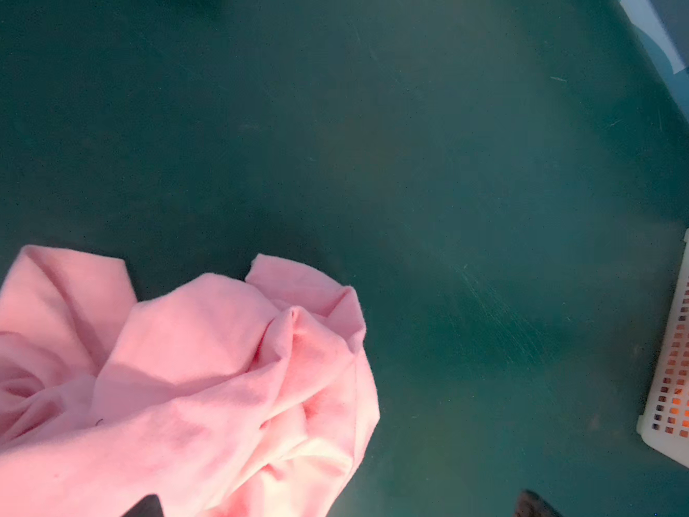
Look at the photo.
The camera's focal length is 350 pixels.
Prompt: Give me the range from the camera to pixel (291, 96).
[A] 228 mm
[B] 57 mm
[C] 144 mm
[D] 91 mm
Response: A

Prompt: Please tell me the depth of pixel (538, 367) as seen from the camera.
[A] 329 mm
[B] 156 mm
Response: A

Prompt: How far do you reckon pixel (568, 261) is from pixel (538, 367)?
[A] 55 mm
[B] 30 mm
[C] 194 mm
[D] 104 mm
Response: D

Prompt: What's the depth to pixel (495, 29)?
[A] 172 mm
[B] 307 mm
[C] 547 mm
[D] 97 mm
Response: B

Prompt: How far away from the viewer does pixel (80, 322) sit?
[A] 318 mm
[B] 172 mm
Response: B

